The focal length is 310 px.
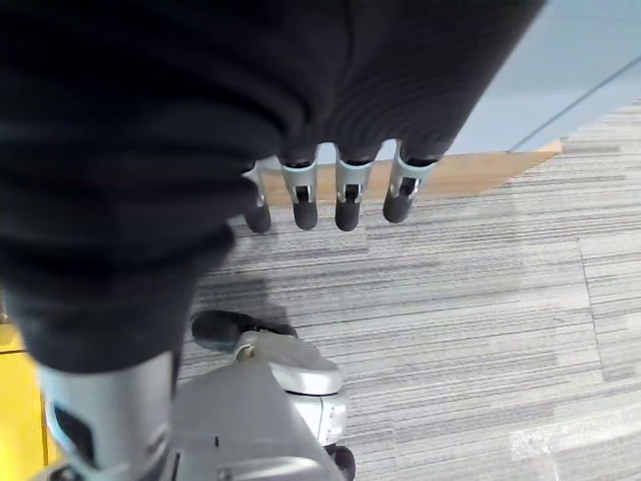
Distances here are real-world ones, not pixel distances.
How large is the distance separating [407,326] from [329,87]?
598 mm

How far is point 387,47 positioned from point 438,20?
0.42 inches

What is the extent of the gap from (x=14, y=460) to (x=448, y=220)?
2.359 feet

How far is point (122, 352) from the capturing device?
6.8 cm

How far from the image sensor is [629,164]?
700 millimetres

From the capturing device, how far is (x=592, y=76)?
0.848ft

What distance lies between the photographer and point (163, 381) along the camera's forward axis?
0.299ft

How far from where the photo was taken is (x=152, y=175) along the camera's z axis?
0.060 metres

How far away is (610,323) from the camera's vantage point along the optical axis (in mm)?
664

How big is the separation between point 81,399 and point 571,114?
0.448 meters

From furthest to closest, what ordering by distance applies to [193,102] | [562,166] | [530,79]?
[562,166]
[530,79]
[193,102]

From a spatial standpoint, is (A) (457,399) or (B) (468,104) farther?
(A) (457,399)

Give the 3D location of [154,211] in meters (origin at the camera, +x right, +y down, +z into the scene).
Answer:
(-0.029, -0.008, 0.062)

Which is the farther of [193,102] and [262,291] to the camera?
[262,291]

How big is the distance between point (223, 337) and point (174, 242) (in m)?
0.495

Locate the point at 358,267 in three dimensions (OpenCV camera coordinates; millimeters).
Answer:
(101, 22, 603)

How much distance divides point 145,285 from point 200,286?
20.53 inches

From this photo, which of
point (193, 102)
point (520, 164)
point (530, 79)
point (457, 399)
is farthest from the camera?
point (457, 399)

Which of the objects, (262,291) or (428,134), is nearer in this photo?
(428,134)

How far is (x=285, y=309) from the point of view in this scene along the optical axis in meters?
0.584

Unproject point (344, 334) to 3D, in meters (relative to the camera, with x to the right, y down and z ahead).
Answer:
(0.072, 0.146, 0.590)

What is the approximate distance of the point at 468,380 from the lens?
61.4 centimetres

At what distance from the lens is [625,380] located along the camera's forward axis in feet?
2.159
